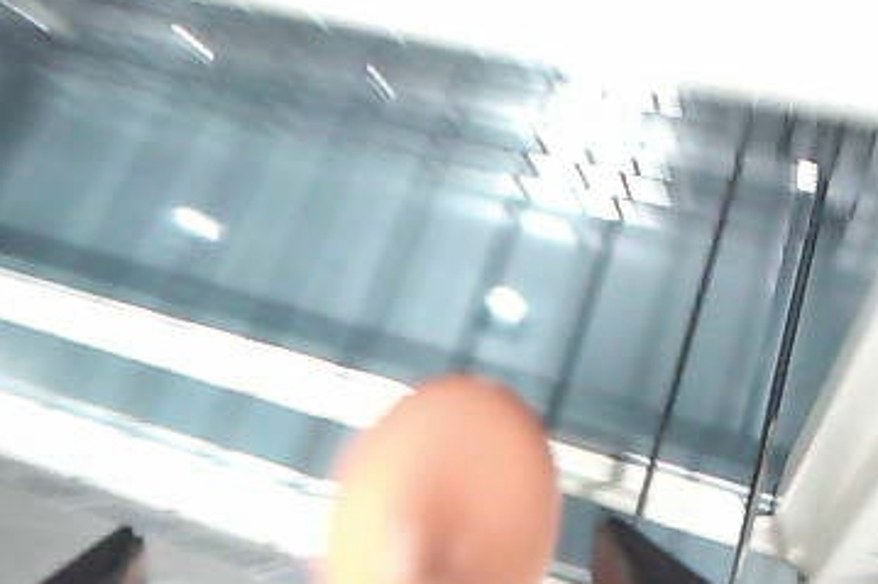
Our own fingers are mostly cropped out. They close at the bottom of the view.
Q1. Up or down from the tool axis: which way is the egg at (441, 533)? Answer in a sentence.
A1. It's down.

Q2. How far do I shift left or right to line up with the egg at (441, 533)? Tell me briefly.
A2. Approximately 1.4 cm right.

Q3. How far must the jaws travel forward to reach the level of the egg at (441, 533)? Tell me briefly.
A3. 7.9 cm along the approach axis.

